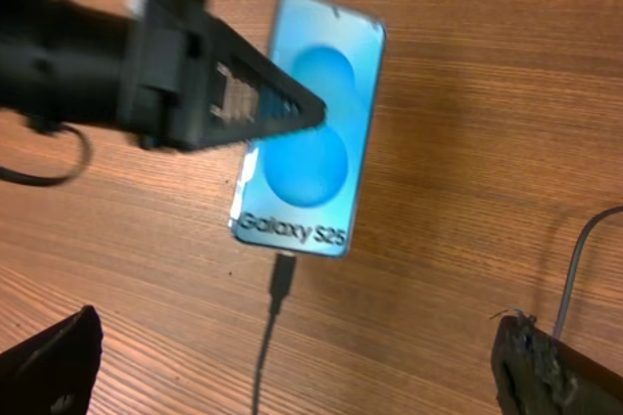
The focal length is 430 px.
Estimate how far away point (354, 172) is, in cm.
25.4
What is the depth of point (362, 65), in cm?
25.8
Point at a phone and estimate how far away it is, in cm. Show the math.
Pixel: (300, 172)
Edges: (286, 248), (329, 2)
Apparent size = sqrt((329 - 286)**2 + (248 - 2)**2) = 250 px
Physical size ~ 14.5 cm
Distance = focal length * physical size / apparent size = 430 * 14.5 / 250 = 24.9 cm
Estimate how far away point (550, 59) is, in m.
0.311
